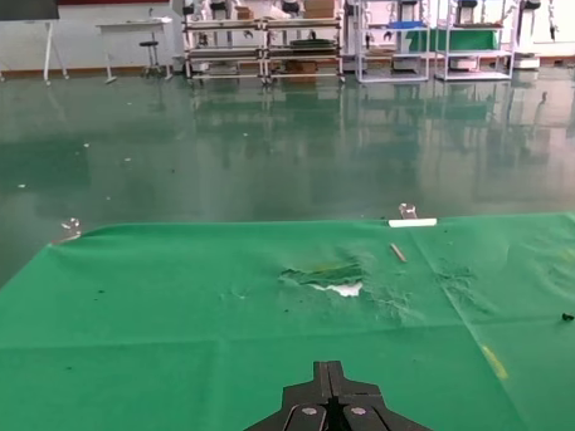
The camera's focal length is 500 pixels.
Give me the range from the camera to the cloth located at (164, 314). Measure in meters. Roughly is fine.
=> From the lens, the cloth located at (164, 314) is about 0.57 m away.
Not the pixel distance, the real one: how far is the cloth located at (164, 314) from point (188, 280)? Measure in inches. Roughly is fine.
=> In the real scene, the cloth located at (164, 314) and point (188, 280) are separated by 3 in, point to point.
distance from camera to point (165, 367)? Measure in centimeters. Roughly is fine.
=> Point (165, 367) is at a depth of 49 cm.
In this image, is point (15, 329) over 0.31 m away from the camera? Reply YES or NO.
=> YES.
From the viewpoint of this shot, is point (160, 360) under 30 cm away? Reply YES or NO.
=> NO.
